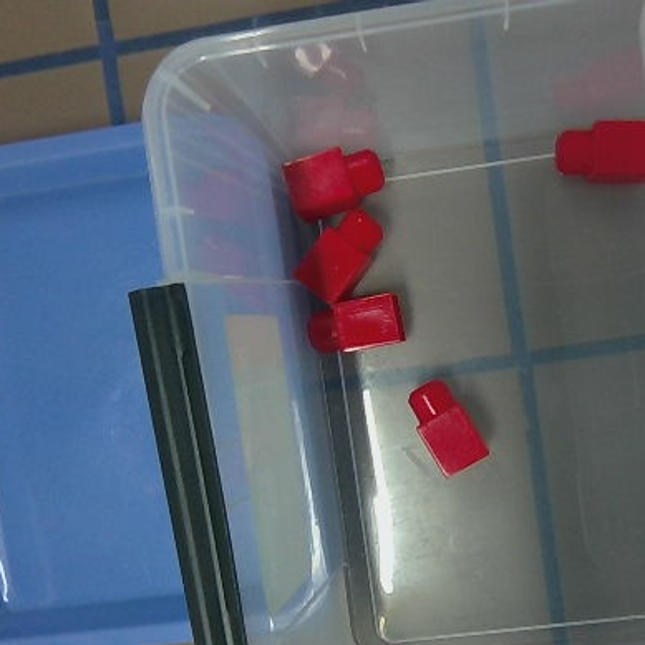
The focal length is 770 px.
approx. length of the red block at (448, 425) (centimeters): 5.7
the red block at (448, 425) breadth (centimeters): 3.2
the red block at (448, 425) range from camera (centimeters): 47.0
